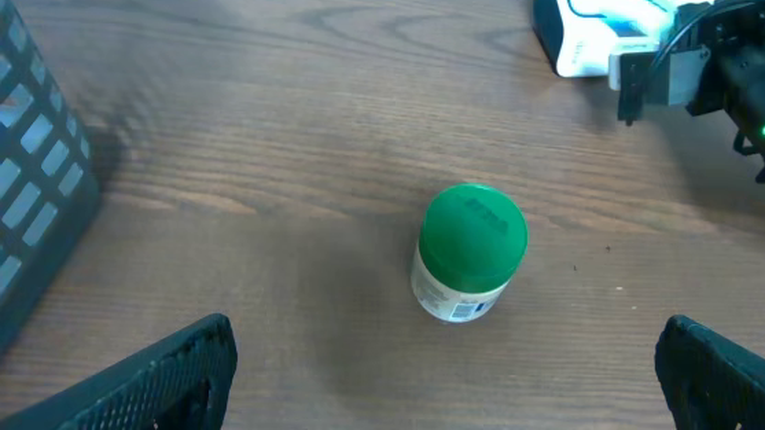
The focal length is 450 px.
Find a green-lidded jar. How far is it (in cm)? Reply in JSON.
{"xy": [471, 246], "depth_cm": 26.6}
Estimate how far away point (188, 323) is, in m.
0.297
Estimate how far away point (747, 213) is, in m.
0.422
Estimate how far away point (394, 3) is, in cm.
53.4
